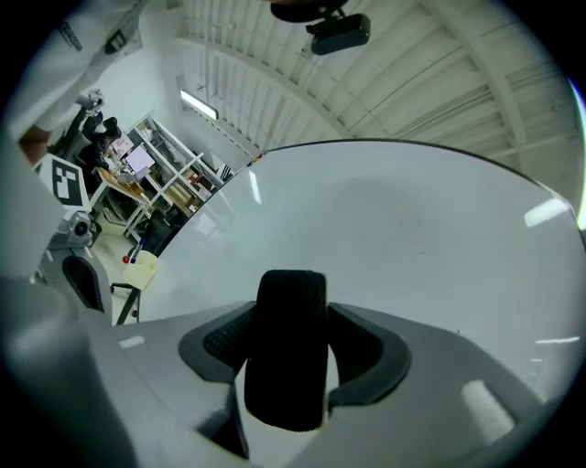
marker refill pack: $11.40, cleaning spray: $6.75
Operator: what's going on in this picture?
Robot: a wide-angle view of a gripper with a dark block between its fingers over a shiny white surface, with a cluttered work area off to the left.
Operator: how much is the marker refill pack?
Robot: the marker refill pack is $11.40.
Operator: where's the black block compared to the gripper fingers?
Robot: it's in between the two gripper fingers.
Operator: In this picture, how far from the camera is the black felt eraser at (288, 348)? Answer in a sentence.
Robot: I'd estimate 0.09 m.
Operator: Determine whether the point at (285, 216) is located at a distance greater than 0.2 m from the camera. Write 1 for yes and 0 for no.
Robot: 1
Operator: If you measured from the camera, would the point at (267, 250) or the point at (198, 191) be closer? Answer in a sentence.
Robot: The point at (267, 250) is closest.
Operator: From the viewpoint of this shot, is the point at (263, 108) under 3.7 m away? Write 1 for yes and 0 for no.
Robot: 1
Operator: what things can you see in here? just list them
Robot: gripper, black block, white table, ceiling lights, cluttered shelves
